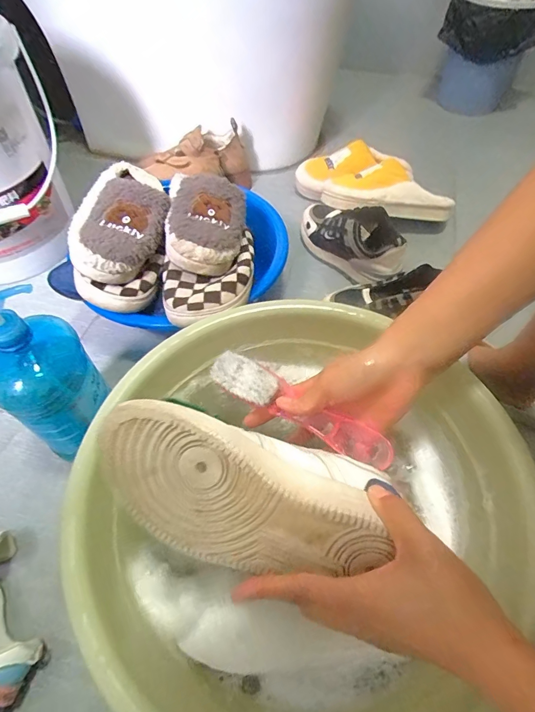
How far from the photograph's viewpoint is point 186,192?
1.782 ft

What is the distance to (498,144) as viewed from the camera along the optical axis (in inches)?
42.11

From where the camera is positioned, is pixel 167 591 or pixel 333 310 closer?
pixel 167 591

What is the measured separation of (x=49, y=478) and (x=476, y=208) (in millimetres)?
1226

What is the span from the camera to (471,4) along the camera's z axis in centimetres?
87.8

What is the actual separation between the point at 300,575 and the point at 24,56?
2.546 ft

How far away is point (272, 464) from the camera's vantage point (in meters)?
0.276

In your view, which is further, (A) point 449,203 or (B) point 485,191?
(B) point 485,191

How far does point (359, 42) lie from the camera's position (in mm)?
1137

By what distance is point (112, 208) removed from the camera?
0.527m

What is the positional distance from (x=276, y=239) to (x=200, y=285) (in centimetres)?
17.2

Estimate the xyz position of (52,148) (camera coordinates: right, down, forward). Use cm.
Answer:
(-35.9, -34.7, 64.5)

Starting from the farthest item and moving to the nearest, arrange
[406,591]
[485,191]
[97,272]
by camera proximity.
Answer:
[485,191], [97,272], [406,591]

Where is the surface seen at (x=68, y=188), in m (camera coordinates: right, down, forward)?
(-0.364, -0.307, 0.707)

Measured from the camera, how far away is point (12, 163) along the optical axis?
58.7cm

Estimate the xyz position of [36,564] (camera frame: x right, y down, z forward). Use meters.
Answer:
(-0.272, 0.246, 0.455)

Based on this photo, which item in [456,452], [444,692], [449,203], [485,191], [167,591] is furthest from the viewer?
[485,191]

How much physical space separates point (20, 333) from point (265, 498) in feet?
0.940

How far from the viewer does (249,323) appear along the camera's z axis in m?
0.458

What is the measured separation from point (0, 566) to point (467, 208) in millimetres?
1293

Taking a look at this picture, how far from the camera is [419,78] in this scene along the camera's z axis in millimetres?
1207

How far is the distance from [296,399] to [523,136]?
1.166m

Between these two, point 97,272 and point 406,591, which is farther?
point 97,272
